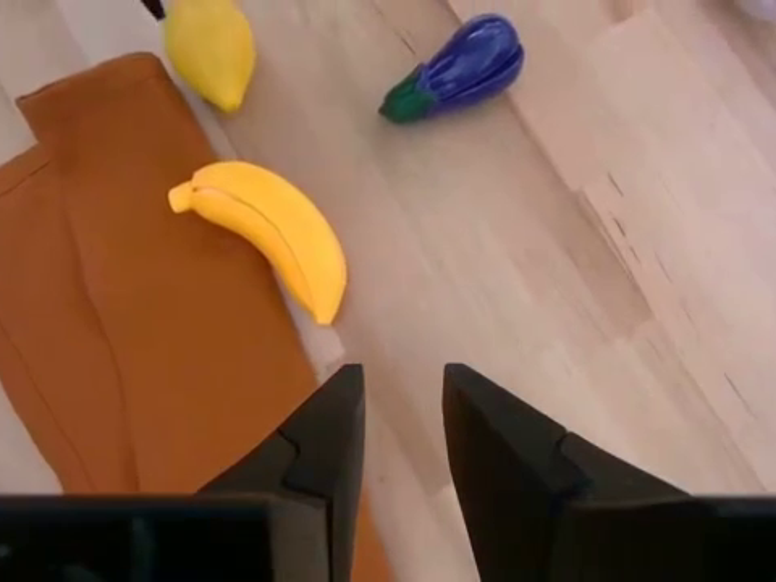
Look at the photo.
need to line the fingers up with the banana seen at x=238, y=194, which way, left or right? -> left
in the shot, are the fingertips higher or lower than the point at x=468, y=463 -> In the shot, the fingertips appear higher than the point at x=468, y=463.
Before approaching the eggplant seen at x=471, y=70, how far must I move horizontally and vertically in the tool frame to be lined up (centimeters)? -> You'd move 4.1 centimeters to the right and 6.9 centimeters up.
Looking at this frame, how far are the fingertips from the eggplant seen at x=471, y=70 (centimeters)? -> Around 19.4 centimeters, I'd say.
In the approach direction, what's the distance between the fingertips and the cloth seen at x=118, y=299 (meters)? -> Estimated 0.149 meters.
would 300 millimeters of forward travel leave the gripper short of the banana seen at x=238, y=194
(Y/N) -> N
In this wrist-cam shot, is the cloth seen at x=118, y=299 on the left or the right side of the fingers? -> From what I can see, left.
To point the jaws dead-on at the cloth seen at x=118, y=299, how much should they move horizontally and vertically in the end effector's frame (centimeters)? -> To line the gripper up with the cloth seen at x=118, y=299 in its own frame, it should move 13.4 centimeters to the left and 3.9 centimeters down.
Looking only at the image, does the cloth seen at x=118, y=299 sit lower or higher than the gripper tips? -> The cloth seen at x=118, y=299 is higher in the image.
